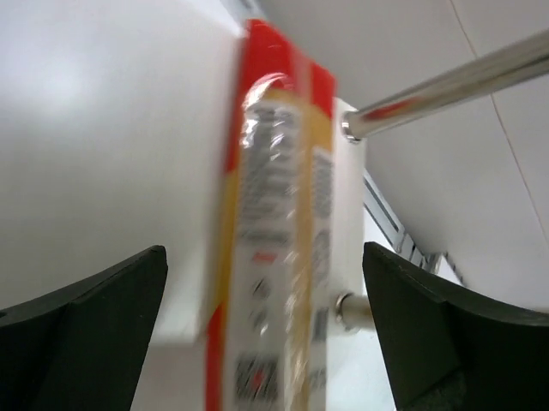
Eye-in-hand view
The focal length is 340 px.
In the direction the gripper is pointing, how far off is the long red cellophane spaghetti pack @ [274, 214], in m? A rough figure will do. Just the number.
0.04
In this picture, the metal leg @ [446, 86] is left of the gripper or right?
right
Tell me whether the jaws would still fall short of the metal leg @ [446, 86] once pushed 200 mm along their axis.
No.
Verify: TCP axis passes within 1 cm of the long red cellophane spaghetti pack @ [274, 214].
No.
